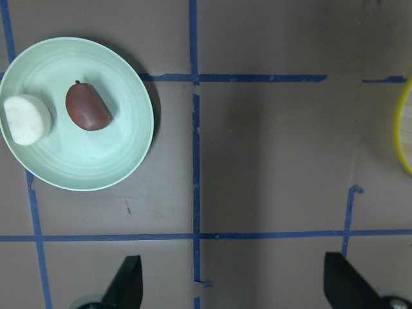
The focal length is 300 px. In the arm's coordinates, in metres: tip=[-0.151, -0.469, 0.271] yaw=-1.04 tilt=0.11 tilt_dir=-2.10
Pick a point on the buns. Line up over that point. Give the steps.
Buns: at (27, 119)
Spot straight below the gripper: (207, 154)
Offset right in the image ≈ -0.227 m
Offset up in the image ≈ 0.061 m
Image right, in the arm's axes = (cos(yaw), sin(yaw)) = (cos(-1.04), sin(-1.04)) = (0.506, -0.862)
Image up, in the arm's axes = (-sin(yaw), cos(yaw)) = (0.862, 0.506)
Move = offset right * image right + offset up * image up = -0.227 * (0.506, -0.862) + 0.061 * (0.862, 0.506) = (-0.062, 0.227) m
New position = tip + move = (-0.151, -0.469) + (-0.062, 0.227) = (-0.213, -0.242) m
Distance to move = sqrt((-0.062)^2 + 0.227^2) = 0.235 m
Lined up to begin with (within 0.02 m)? 0.235 >= 0.02, so no
